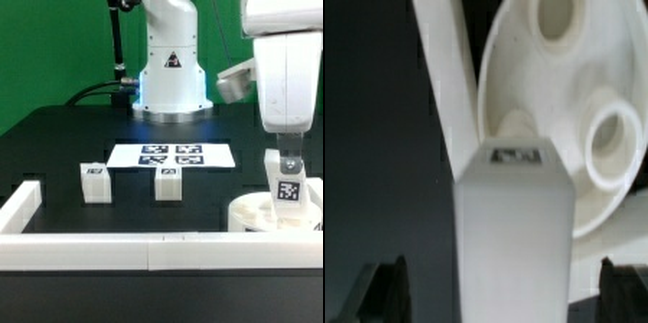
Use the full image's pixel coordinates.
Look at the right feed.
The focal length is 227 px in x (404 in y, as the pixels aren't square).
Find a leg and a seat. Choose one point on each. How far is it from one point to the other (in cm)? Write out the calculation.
Leg: pixel (517, 202), depth: about 6.8 cm
Seat: pixel (527, 72), depth: about 15.2 cm
Difference in the image plane: about 4.3 cm
Depth difference = 15.2 - 6.8 = 8.4 cm
Distance = sqrt(difference in the image plane^2 + depth difference^2) = sqrt(4.3^2 + 8.4^2) = 9.4 cm
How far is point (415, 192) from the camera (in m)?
0.19
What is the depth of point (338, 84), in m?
0.17
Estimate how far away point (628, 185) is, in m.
0.15
